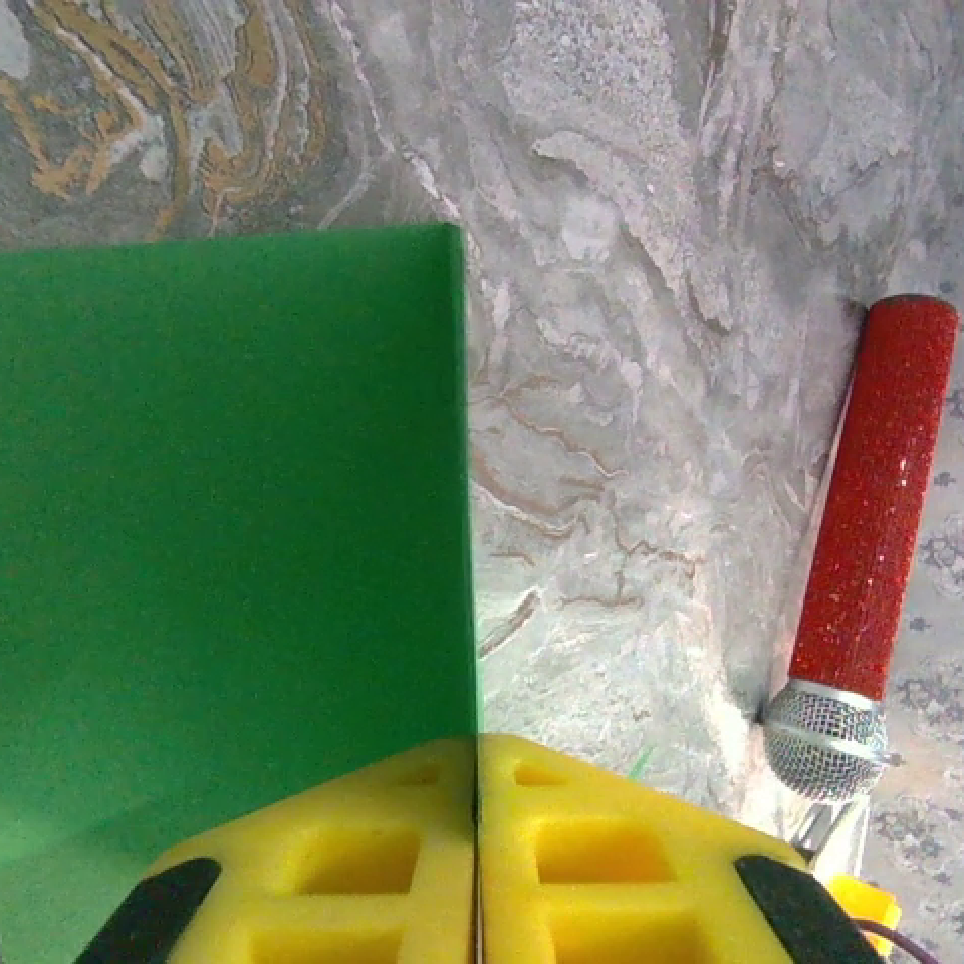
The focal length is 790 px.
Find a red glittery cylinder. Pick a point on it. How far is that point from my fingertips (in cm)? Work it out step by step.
Where the fingertips would meet: at (472, 779), depth ≈ 9.3 cm
Red glittery cylinder: at (864, 551), depth ≈ 34.0 cm
Forward = object depth − fingertip depth = 34.0 − 9.3 = 24.7 cm
Right of the fingertips ≈ 17.4 cm
Down from the fingertips ≈ -0.5 cm
Straight-line distance = √(forward² + right² + down²) = √(24.7² + 17.4² + (-0.5)²) = 30.2 cm
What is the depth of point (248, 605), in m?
0.110
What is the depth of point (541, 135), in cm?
16.0
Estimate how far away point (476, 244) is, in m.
0.151
